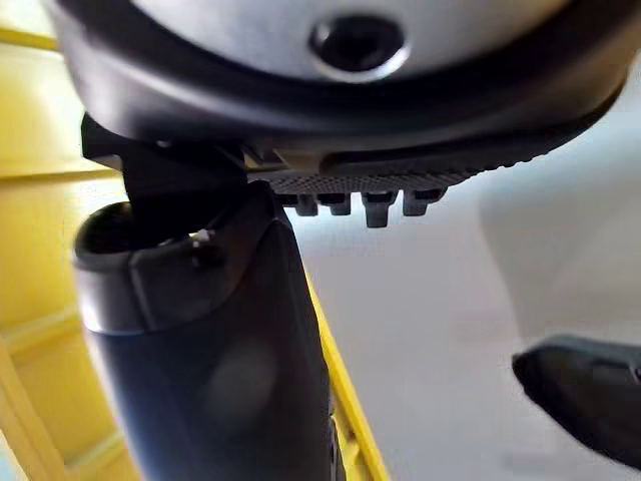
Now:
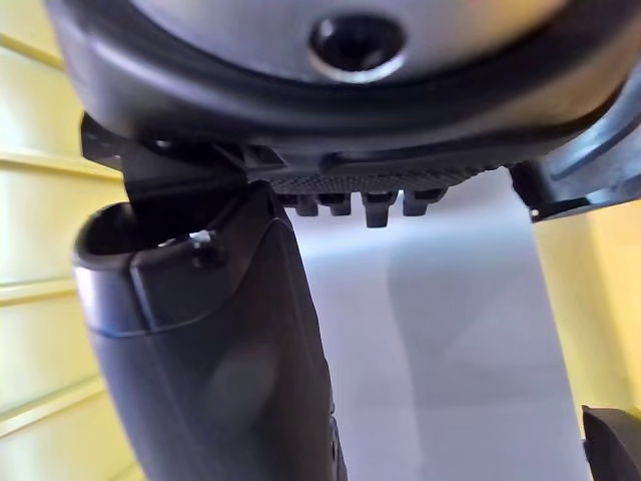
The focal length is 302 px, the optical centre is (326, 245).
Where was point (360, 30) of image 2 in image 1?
on the gripper
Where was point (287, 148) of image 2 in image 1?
on the gripper
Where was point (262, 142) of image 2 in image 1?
on the gripper
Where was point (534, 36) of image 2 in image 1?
on the gripper
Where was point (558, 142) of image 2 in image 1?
on the gripper
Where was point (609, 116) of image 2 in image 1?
out of view
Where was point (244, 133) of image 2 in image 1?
on the gripper
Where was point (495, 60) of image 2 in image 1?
on the gripper
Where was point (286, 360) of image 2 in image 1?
on the gripper
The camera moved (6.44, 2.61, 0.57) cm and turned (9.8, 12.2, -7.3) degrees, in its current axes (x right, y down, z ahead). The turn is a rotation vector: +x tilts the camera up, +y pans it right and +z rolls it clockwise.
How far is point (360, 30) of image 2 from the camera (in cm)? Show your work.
In image 1: it moves with the camera, so can't triangulate
Depth ≈ 4.5 cm
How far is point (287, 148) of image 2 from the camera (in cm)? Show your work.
In image 1: it moves with the camera, so can't triangulate
Depth ≈ 6.2 cm
